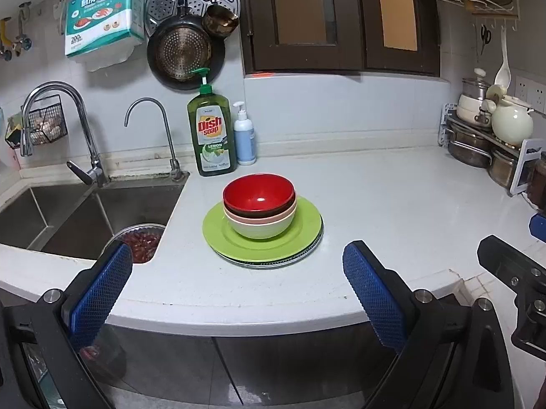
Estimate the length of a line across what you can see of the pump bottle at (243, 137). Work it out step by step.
Real size: about 18.5 cm
Endpoints: (240, 102), (247, 165)
Apparent size = sqrt((247 - 240)^2 + (165 - 102)^2) = 63 px
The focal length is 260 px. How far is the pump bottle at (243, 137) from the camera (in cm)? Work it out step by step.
Distance from the camera = focal length * real size / apparent size = 260 * 18.5 / 63 = 76.3 cm
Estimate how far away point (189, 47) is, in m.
0.64
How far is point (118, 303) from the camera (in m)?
0.33
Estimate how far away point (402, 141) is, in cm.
75.7
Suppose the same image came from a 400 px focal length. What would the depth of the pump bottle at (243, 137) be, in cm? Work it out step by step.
Distance from the camera = focal length * real size / apparent size = 400 * 18.5 / 63 = 117.5 cm
